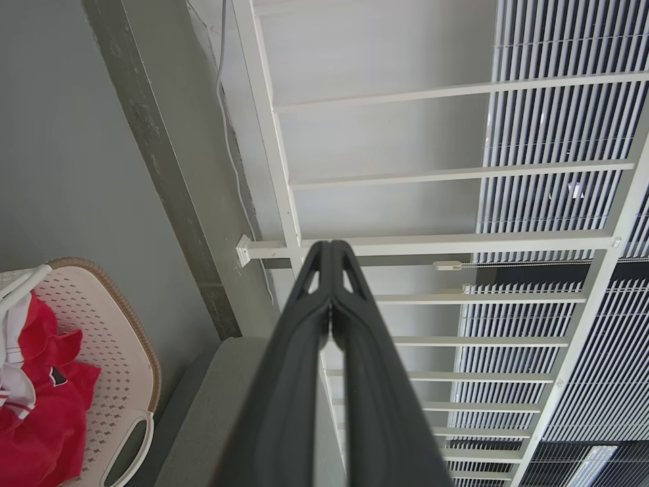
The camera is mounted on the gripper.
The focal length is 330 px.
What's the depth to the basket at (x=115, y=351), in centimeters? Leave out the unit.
48.0
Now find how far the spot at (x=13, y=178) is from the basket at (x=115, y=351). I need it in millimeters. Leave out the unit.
276
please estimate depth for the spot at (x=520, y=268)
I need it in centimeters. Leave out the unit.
98.2
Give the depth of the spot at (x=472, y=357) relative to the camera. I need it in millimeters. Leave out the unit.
1156
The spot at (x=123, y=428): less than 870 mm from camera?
Yep
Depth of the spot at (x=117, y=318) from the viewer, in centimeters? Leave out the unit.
44.5
